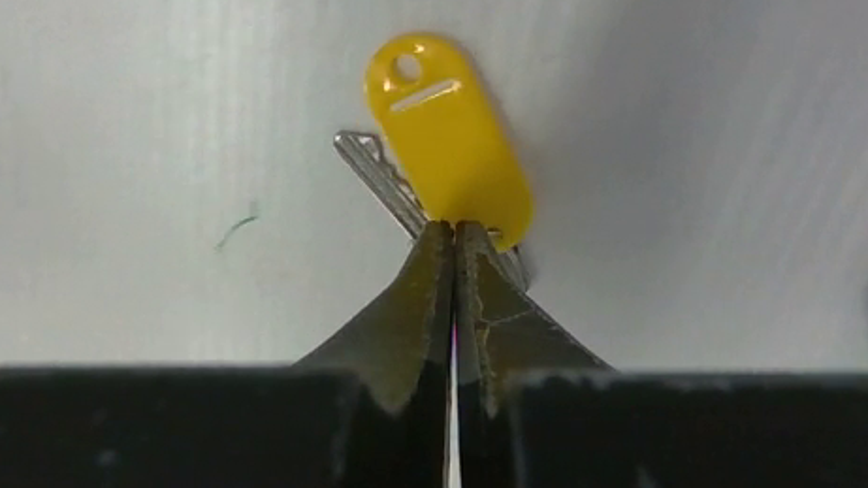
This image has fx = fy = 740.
Figure out the distance from the fingertips to the yellow tag at column 447, row 140. I need it in cm. Tell me briefly.

Close to 1.9cm.

